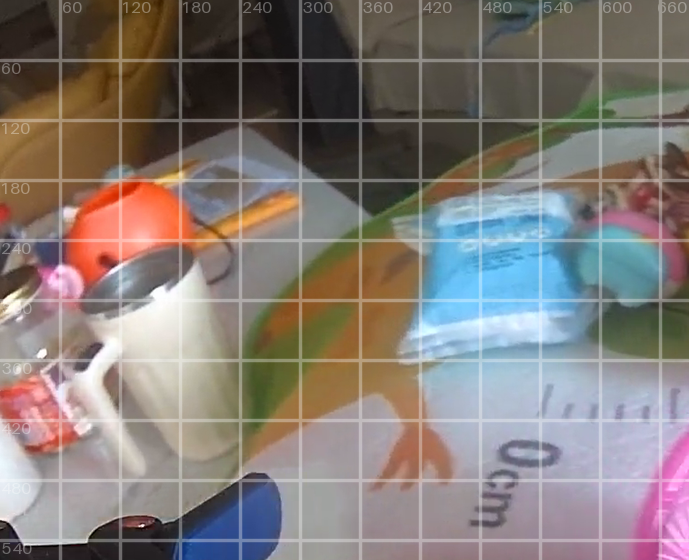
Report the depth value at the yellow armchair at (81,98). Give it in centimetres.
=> 188.6
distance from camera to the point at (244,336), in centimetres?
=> 63.1
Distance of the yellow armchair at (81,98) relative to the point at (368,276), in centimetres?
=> 170.9
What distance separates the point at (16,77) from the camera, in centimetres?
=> 369.3
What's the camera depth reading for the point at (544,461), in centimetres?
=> 22.8
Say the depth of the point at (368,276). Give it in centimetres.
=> 48.5
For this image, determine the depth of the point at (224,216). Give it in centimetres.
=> 92.8
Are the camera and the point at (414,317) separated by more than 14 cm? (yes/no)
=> Yes
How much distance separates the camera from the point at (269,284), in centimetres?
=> 71.8
